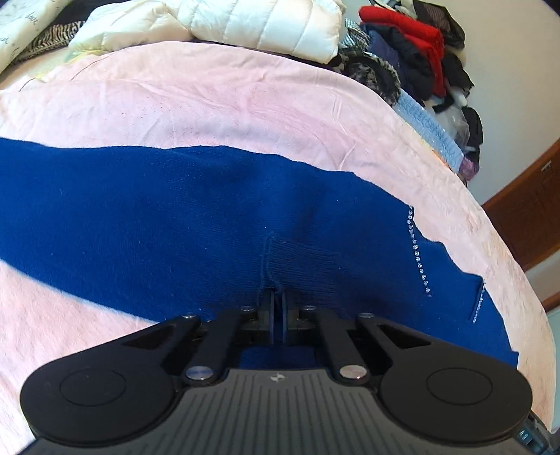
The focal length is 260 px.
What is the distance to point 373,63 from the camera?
1.527ft

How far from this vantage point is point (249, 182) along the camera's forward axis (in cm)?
19.0

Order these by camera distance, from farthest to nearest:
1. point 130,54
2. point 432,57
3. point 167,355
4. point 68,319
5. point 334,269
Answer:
point 432,57 → point 130,54 → point 334,269 → point 68,319 → point 167,355

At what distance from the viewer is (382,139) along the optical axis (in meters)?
0.380

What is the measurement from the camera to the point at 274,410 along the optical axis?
1.87 inches

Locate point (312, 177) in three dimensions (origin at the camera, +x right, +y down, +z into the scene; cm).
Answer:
(3.1, -4.8, 22.0)

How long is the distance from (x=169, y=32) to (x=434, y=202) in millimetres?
495

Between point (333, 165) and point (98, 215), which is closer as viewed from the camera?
point (98, 215)

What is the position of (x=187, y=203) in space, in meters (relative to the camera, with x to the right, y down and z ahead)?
(-0.056, -0.020, 0.159)

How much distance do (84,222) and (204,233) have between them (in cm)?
7.8

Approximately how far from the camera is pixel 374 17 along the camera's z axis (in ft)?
3.562

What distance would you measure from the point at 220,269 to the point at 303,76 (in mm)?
362

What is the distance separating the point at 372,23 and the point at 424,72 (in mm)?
449

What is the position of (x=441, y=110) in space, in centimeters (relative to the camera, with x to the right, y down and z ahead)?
(98.8, -73.9, 122.1)

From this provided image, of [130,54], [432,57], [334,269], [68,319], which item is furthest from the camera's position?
[432,57]

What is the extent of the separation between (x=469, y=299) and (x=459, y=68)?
157.8 centimetres

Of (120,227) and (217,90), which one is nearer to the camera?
(120,227)

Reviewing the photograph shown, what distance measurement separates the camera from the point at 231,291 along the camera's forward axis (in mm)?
145

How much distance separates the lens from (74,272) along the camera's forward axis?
0.113 m

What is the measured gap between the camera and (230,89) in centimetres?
27.3

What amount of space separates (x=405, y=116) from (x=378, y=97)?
0.265m

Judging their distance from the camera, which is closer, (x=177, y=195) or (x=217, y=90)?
(x=177, y=195)

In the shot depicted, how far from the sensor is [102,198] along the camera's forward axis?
0.460 ft
